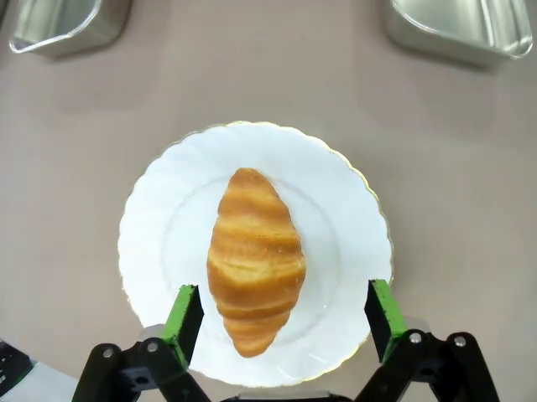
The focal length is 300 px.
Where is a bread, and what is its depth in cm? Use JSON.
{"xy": [256, 263], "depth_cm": 19.3}
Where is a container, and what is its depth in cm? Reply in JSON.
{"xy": [53, 28], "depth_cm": 23.1}
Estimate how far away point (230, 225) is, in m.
0.20
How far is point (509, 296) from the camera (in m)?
0.22
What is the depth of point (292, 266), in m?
0.20
